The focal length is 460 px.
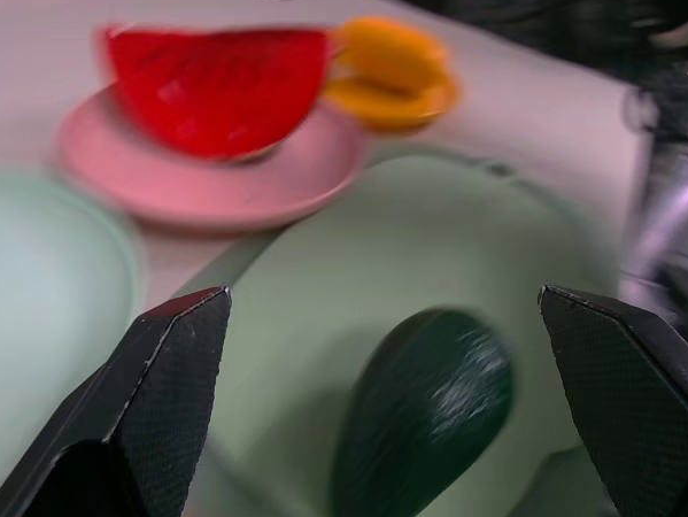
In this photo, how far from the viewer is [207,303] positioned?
3.45 inches

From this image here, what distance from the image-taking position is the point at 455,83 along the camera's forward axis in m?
0.464

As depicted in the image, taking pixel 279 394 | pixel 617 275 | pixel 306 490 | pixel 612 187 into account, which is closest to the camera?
pixel 306 490

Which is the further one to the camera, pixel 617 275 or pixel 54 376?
pixel 617 275

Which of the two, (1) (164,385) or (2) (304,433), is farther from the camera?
(2) (304,433)

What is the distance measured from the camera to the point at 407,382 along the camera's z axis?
0.149 m

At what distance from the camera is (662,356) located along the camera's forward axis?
0.064 m

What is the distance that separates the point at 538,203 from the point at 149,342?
0.328 meters

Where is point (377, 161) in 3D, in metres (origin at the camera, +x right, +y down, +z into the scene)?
(0.025, -0.072, 0.337)

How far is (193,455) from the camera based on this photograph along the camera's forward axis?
0.252 feet

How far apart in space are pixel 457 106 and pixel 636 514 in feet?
1.424

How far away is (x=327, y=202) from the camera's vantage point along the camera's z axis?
0.279 m

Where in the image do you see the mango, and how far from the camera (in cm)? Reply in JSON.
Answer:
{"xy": [388, 53], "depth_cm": 41.5}

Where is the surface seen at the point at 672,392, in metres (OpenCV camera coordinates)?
(0.044, 0.018, 0.060)

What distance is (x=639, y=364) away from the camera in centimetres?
6.6

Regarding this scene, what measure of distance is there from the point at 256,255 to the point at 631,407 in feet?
0.649

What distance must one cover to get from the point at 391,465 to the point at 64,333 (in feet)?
0.476

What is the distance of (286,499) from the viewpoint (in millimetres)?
159
